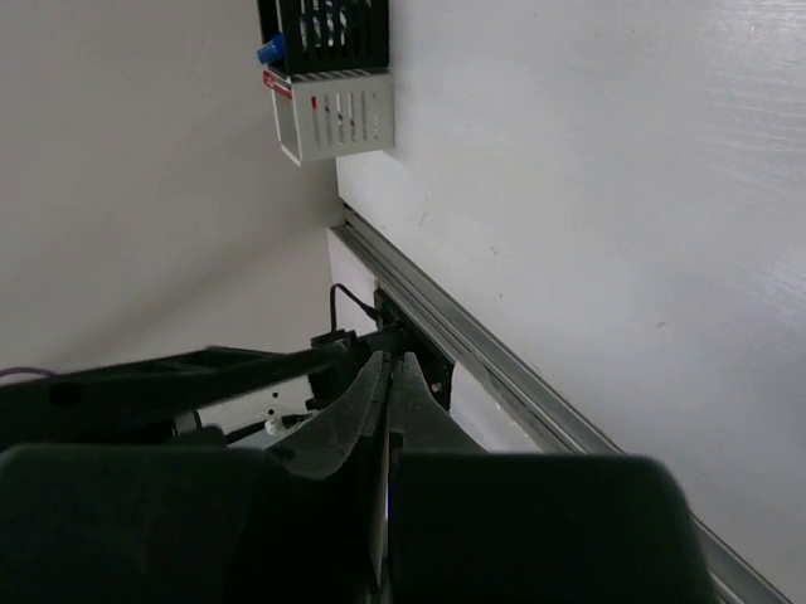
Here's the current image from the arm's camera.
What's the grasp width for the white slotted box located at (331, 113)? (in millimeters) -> 82 mm
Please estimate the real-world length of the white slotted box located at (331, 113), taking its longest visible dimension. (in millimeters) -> 130 mm
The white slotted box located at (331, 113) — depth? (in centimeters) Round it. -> 49 cm
